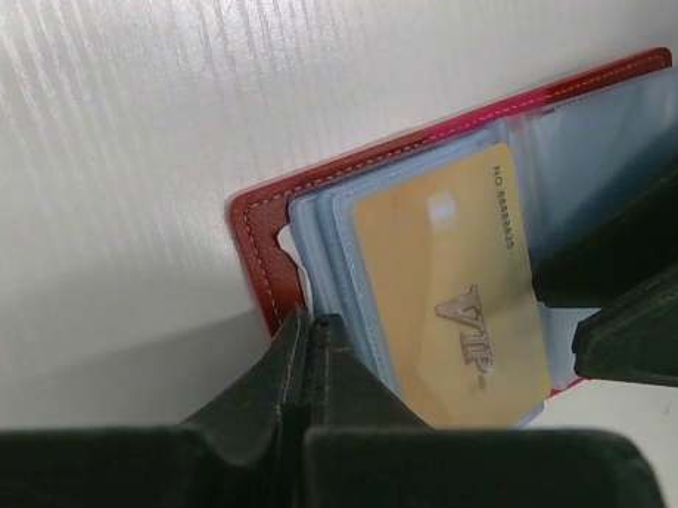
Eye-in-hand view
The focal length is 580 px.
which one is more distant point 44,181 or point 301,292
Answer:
Point 301,292
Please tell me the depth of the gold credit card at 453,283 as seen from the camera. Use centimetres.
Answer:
15.8 cm
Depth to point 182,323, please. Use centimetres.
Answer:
14.1 cm
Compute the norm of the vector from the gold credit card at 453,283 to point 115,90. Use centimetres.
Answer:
9.6 cm
